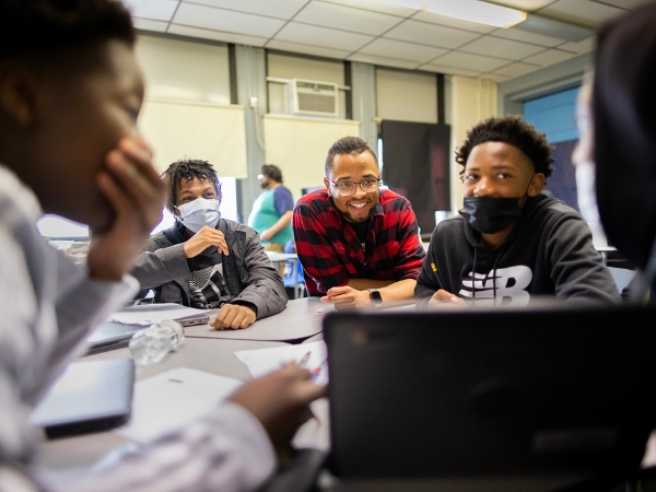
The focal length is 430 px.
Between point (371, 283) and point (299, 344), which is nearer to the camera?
point (299, 344)

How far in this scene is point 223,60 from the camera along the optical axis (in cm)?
435

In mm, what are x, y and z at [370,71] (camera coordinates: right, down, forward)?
(486, -2008, 4932)

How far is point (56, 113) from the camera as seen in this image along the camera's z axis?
456 mm

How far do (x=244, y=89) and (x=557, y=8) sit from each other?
2.94 m

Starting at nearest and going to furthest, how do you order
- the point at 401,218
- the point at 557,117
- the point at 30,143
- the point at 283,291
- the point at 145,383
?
the point at 30,143
the point at 145,383
the point at 283,291
the point at 401,218
the point at 557,117

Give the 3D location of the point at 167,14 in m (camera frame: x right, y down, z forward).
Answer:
(-1.33, -1.92, 3.59)

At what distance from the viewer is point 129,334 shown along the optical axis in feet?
3.73

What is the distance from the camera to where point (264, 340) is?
3.63 ft

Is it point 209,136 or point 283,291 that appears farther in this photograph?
point 209,136

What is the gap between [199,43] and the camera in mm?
4222

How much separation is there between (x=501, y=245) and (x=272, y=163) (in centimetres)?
360

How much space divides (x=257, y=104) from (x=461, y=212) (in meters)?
3.64

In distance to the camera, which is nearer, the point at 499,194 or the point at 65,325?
the point at 65,325

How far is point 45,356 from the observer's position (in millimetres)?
522

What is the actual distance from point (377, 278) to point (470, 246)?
0.60m

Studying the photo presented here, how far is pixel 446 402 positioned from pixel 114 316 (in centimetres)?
119

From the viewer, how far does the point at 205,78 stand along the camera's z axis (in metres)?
4.30

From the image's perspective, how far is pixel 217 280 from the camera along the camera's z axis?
1.70 m

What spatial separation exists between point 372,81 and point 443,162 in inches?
52.8

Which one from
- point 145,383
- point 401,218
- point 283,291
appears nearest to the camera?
point 145,383

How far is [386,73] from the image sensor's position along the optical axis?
512 centimetres

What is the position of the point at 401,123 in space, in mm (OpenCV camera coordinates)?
(886, -1473, 5121)
